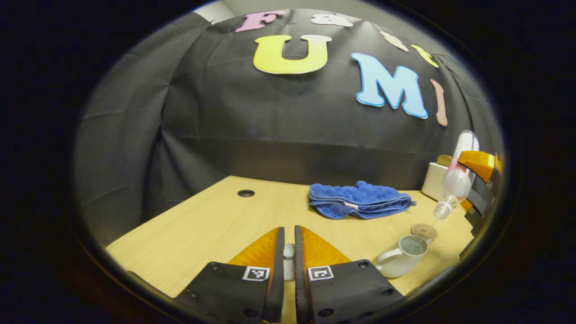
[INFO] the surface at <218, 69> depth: 43 centimeters
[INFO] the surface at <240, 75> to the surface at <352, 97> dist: 45 centimeters
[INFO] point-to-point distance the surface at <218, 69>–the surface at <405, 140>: 87 centimeters
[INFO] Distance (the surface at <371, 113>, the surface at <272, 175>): 49 centimeters
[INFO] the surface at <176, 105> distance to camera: 46 centimeters
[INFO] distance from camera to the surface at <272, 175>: 59 centimeters
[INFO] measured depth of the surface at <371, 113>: 46 centimeters
